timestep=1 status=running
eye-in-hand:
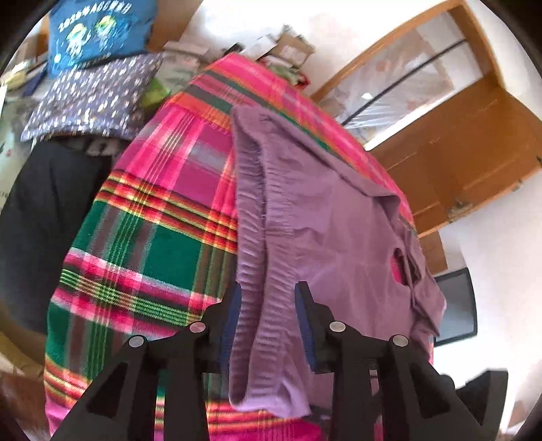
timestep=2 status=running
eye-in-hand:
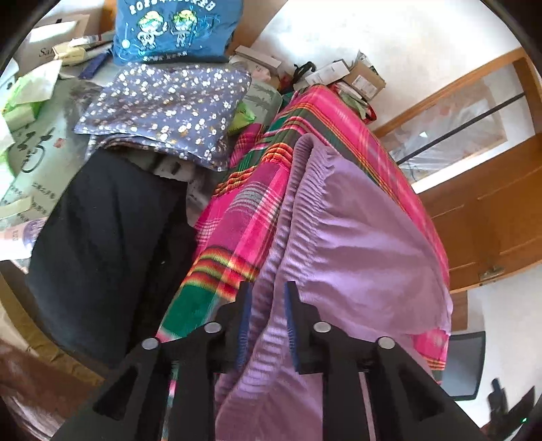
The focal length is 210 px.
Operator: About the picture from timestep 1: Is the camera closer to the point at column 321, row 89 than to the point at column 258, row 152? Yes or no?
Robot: no
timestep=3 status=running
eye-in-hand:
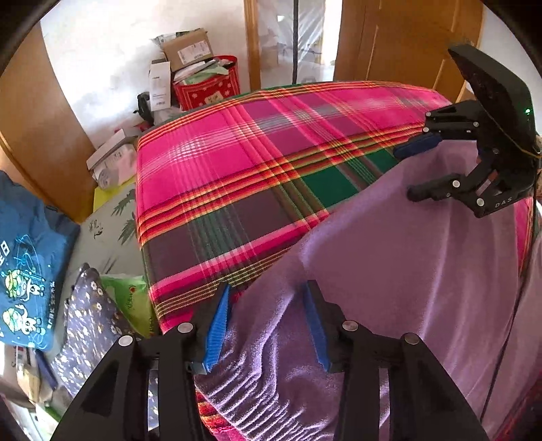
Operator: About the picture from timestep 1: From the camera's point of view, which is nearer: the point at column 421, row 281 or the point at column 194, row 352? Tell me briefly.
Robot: The point at column 194, row 352, it seems.
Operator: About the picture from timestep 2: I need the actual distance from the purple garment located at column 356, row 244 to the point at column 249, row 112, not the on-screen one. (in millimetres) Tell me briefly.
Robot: They're about 277 mm apart.
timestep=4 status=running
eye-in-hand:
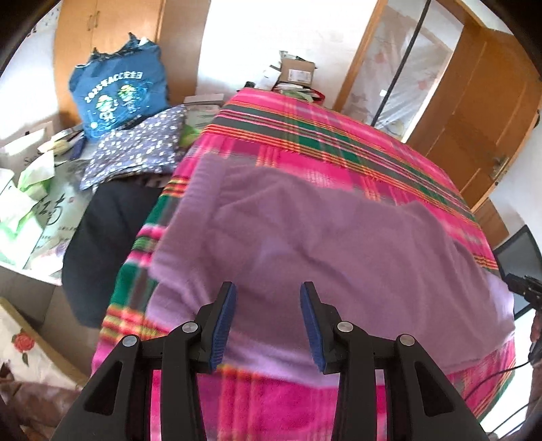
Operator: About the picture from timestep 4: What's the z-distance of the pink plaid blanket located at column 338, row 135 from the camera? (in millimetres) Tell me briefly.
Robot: Roughly 377 mm.
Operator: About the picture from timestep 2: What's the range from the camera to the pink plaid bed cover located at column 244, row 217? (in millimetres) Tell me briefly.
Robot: About 155 mm.
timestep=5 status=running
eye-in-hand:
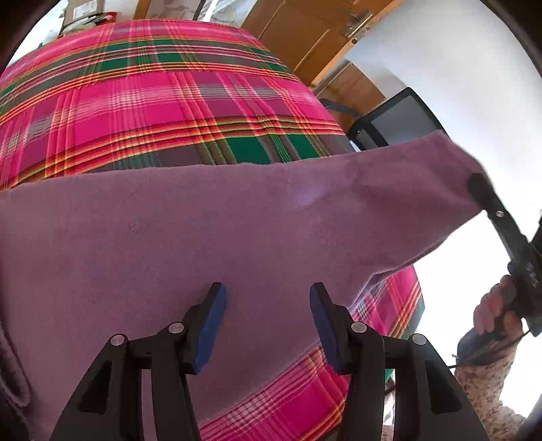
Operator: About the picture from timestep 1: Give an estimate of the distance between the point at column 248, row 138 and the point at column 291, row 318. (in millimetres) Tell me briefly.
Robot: My estimate is 177 mm.
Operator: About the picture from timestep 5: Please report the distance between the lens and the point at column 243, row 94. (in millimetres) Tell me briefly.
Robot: About 212 mm from the camera.
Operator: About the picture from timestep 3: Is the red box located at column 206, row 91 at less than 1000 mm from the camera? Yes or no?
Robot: yes
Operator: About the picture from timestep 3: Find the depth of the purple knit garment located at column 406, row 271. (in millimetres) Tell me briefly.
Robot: Estimated at 124 mm.
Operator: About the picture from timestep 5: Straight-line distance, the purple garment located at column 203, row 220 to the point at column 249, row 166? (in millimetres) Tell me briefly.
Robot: My estimate is 58 mm.
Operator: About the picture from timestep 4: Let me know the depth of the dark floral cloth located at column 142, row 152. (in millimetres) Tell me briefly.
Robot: Around 289 mm.
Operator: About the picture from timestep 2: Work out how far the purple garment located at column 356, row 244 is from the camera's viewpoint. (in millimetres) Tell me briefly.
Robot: 200 mm from the camera.
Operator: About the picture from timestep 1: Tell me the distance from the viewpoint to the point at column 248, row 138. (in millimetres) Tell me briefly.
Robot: 204 mm from the camera.
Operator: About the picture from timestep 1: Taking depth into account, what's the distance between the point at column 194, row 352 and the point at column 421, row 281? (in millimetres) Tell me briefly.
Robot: Close to 461 mm.
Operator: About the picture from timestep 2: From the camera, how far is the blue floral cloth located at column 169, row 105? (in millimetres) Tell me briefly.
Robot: Around 207 mm.
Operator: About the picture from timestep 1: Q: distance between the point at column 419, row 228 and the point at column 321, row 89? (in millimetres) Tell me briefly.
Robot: 1050 mm
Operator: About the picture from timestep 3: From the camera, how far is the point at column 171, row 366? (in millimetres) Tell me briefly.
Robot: 53 mm or so.
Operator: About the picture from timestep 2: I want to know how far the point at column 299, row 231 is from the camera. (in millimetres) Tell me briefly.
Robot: The point at column 299, row 231 sits about 162 mm away.
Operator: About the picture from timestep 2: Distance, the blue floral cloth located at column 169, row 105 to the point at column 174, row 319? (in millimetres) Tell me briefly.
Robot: The distance is about 246 mm.
